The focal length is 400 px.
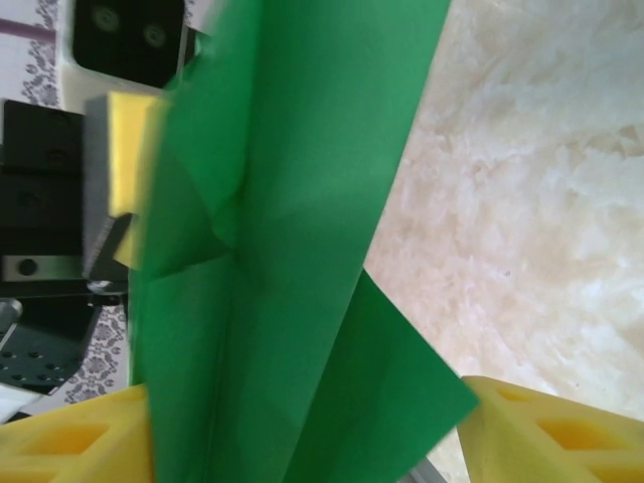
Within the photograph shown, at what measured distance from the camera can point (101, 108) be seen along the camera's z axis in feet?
0.34

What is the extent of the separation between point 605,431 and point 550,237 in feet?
0.78

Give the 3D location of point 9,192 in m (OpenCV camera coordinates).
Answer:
(-0.100, -0.017, 0.125)

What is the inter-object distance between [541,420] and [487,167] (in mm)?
317

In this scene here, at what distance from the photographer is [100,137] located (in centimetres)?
10.3

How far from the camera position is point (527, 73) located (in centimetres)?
32.9

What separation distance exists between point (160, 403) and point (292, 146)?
0.186 feet

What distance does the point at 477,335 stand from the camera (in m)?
0.32

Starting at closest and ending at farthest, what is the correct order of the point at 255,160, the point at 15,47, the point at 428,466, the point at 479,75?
1. the point at 255,160
2. the point at 428,466
3. the point at 479,75
4. the point at 15,47

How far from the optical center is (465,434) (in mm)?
88

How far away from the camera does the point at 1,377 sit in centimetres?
23.8

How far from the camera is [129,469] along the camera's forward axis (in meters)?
0.07

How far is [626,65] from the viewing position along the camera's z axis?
250 mm

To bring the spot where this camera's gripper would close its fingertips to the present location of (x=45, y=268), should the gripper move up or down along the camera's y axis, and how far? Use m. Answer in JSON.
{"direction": "up", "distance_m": 0.028}

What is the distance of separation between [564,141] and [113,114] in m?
0.29

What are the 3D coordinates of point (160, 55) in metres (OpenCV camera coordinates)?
(-0.065, -0.076, 0.157)

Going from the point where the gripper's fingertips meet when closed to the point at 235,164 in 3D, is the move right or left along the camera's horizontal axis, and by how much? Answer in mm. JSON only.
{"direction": "left", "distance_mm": 19}

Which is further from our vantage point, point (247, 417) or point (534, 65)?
point (534, 65)

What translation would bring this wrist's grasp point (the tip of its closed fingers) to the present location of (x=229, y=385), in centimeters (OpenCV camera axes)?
(-2.1, -0.4, -0.6)

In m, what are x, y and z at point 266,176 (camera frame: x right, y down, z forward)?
(-0.012, -0.015, 0.083)

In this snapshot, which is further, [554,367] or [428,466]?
[428,466]

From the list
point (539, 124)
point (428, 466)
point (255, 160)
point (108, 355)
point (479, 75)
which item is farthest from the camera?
point (108, 355)

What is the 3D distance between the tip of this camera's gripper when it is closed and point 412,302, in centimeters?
33.4

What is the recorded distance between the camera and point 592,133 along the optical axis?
262 millimetres

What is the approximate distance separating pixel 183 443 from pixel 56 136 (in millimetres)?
109

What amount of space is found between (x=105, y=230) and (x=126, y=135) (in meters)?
0.02

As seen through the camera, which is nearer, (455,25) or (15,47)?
(455,25)
